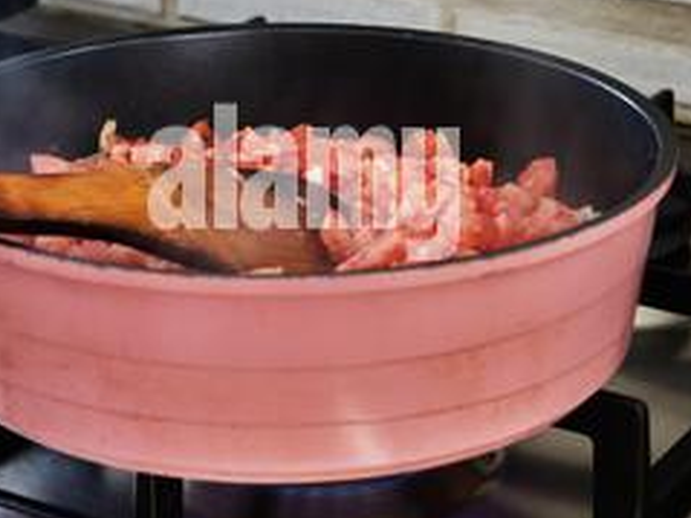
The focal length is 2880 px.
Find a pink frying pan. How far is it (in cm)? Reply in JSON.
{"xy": [310, 328], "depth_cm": 92.8}
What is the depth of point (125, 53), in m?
1.163
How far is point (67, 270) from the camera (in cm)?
93.1
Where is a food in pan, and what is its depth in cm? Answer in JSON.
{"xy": [362, 192], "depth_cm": 107.3}
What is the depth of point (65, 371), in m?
0.956
